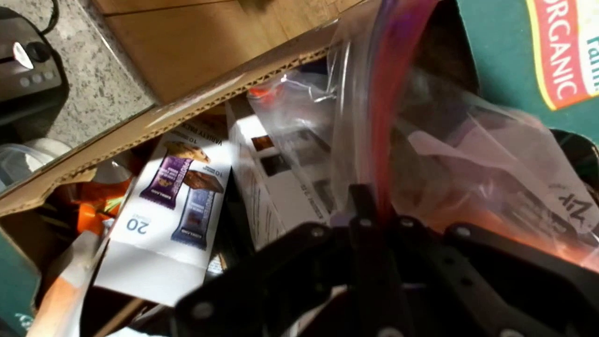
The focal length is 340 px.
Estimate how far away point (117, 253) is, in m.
0.275
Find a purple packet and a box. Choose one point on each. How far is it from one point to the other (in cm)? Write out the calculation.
Purple packet: pixel (161, 192), depth: about 33.9 cm
Box: pixel (163, 230), depth: about 31.3 cm
Offset in the image plane: about 3.5 cm
Depth offset = 33.9 - 31.3 = 2.6 cm
Total distance = sqrt(offset in the image plane^2 + depth offset^2) = sqrt(3.5^2 + 2.6^2) = 4.4 cm
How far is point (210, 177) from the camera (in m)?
0.385
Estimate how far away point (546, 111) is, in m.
0.193
